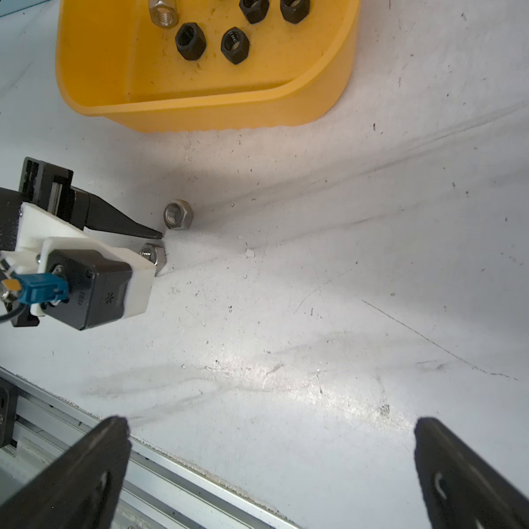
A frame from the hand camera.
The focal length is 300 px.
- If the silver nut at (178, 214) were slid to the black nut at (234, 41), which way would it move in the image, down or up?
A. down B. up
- B
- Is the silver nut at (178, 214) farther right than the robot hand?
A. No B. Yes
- A
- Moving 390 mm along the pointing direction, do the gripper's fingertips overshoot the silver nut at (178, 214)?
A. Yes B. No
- A
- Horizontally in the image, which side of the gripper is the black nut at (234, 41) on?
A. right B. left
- B
